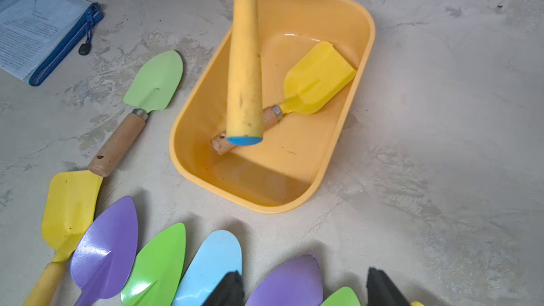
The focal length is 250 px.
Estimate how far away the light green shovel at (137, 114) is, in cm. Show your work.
Actual size: about 19.7 cm
Edges: (102, 176), (174, 51)
Apparent size = sqrt((174 - 102)^2 + (176 - 51)^2) = 144 px
Distance = focal length * actual size / apparent size = 250 * 19.7 / 144 = 34.2 cm
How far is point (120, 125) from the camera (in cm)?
32.1
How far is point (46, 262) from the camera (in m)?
0.29
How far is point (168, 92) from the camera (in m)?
0.36
